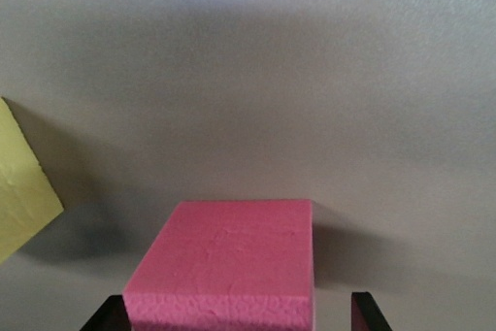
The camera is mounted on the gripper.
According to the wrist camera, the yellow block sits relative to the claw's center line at 4.5 cm up.
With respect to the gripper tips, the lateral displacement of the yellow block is 9.7 cm to the left.
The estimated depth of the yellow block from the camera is 15.4 cm.
